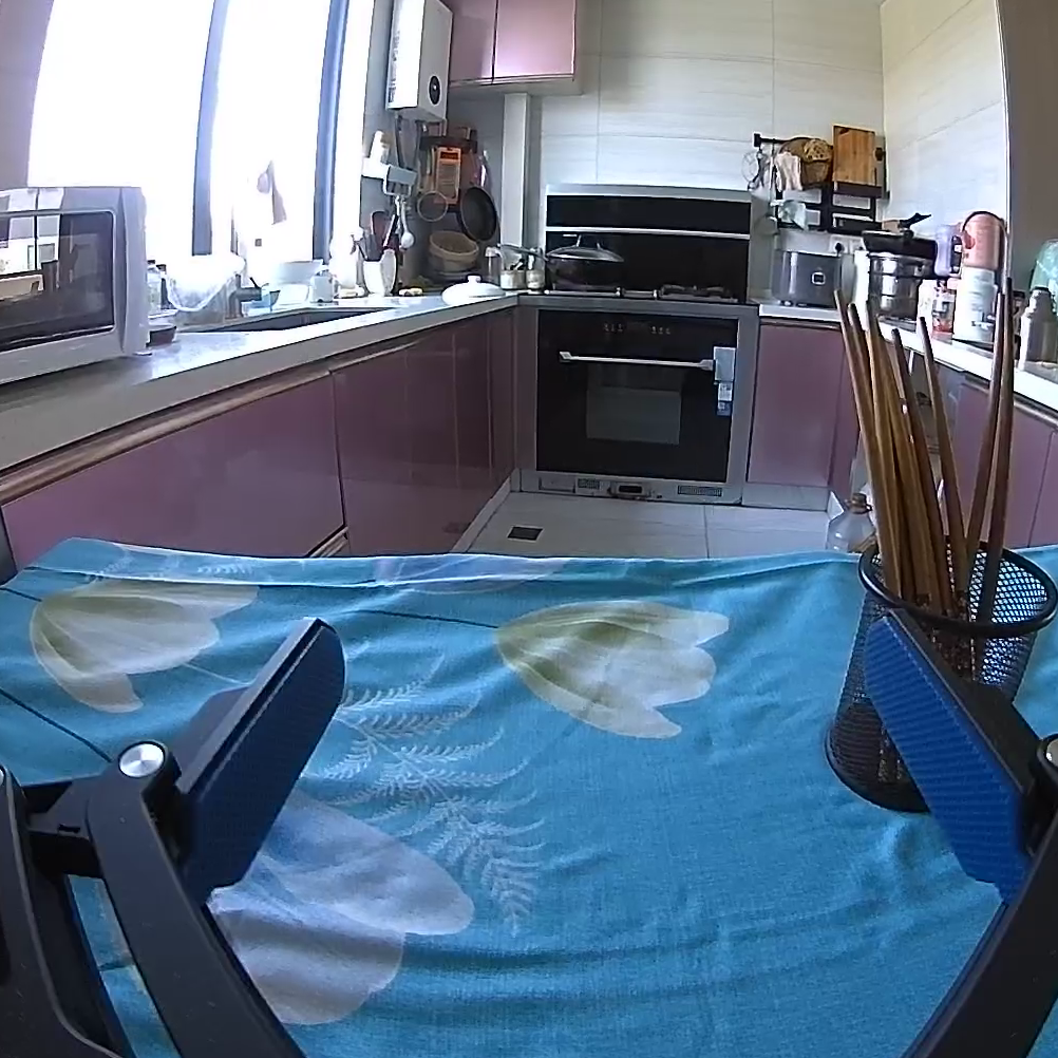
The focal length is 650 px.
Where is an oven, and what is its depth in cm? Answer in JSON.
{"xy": [640, 399], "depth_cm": 247.7}
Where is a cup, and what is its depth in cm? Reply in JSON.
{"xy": [997, 649], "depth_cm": 19.8}
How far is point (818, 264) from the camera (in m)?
2.447
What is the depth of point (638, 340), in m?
2.413
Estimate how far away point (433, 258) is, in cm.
271.0
